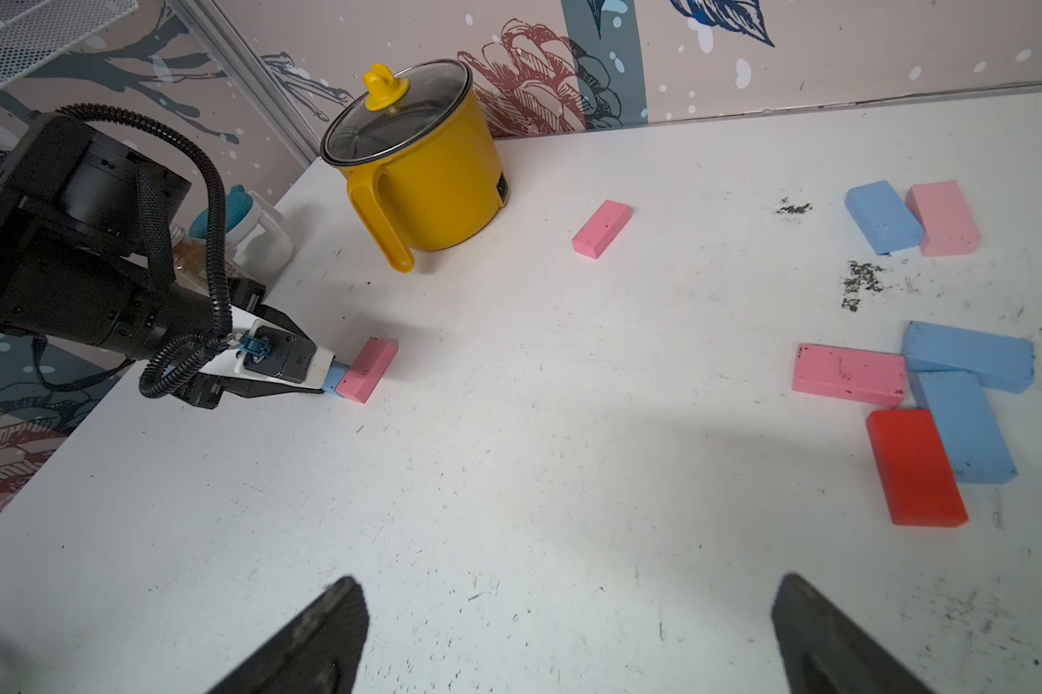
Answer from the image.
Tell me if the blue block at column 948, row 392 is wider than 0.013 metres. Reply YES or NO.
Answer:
YES
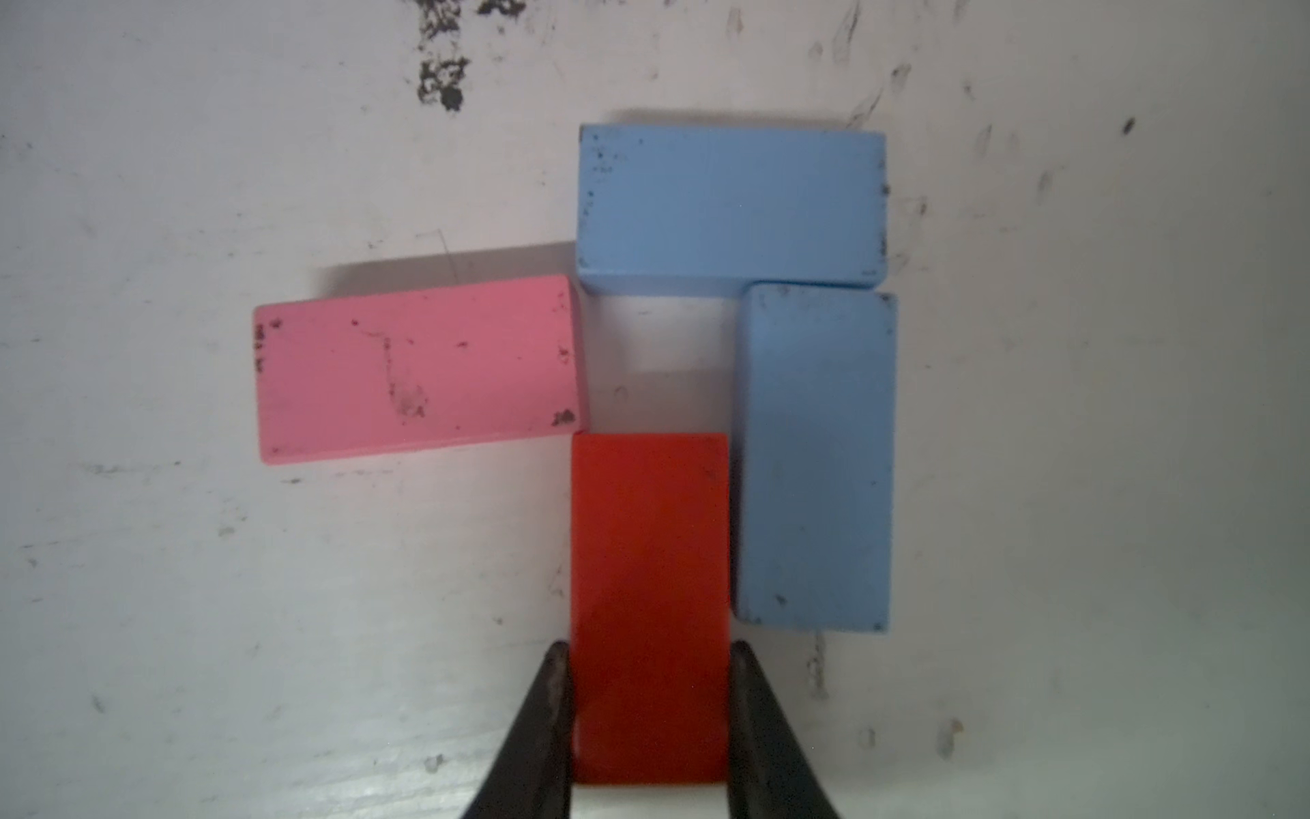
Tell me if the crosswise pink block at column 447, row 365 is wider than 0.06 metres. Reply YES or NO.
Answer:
NO
